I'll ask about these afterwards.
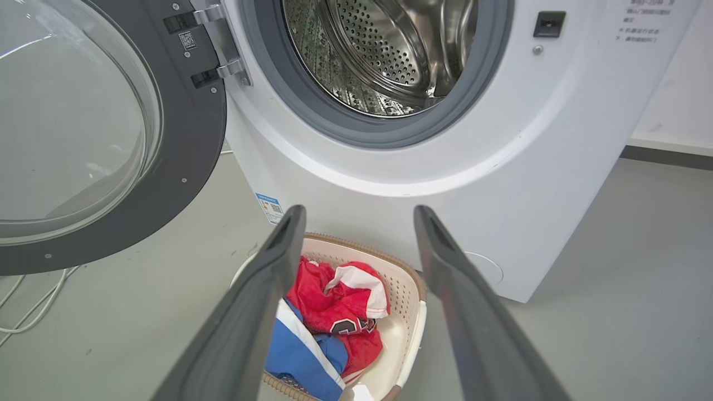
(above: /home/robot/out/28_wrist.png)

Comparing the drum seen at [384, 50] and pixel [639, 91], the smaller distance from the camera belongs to pixel [639, 91].
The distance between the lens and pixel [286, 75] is 428 mm.
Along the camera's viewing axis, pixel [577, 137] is 279 mm out.
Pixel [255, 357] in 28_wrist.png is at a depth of 65 mm.
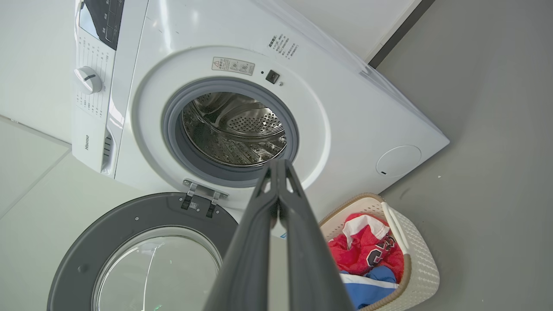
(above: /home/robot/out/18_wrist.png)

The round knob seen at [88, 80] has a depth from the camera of 429 mm.
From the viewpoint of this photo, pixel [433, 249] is 474 mm away.
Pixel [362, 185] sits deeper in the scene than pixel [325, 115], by 138 mm.
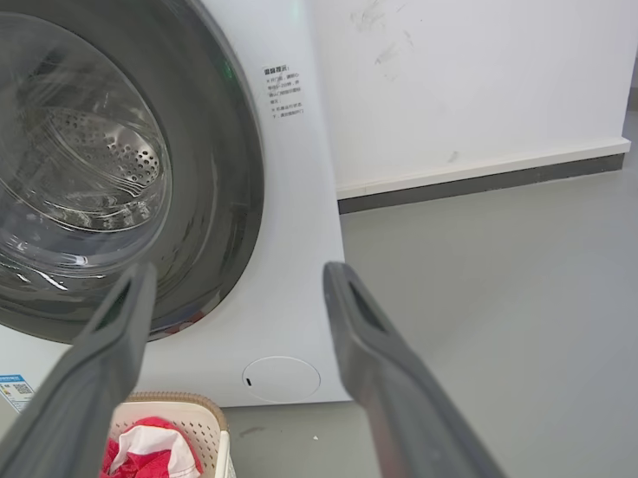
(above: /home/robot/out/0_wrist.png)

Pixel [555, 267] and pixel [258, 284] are 635 mm apart.
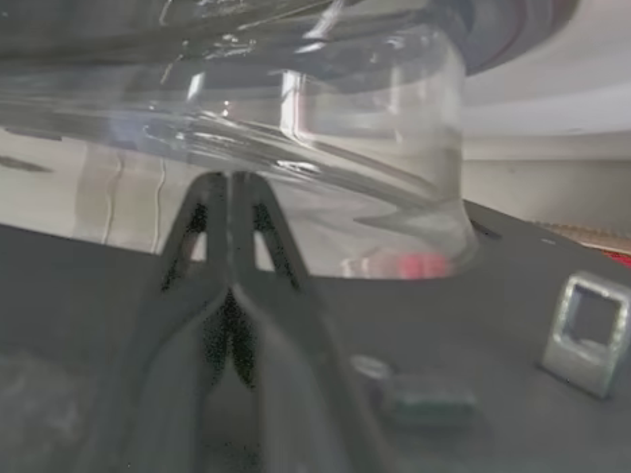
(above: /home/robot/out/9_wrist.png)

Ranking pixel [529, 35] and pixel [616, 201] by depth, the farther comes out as pixel [616, 201].
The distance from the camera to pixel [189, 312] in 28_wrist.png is 612 mm.
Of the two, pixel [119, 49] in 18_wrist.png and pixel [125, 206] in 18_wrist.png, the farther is pixel [125, 206] in 18_wrist.png.
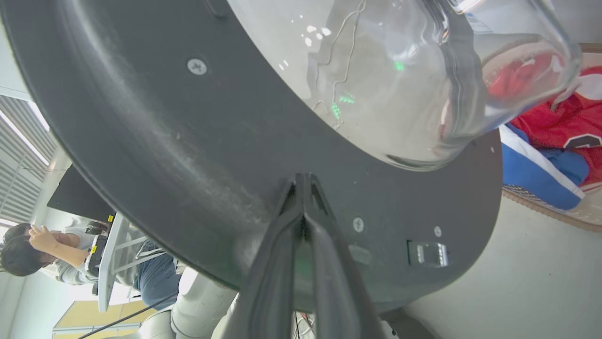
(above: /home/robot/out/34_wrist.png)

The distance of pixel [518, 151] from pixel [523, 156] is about 10 mm.
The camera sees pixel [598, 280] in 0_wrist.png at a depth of 855 mm.
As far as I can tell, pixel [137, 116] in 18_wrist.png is 498 mm from the camera.
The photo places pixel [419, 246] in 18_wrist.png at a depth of 436 mm.
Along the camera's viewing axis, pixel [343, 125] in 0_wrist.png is 1019 mm out.
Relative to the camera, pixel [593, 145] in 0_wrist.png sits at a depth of 1112 mm.
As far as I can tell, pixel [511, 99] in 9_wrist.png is 357 mm from the camera.
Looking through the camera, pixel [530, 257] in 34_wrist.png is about 422 mm away.
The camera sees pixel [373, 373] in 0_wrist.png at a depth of 83 mm.
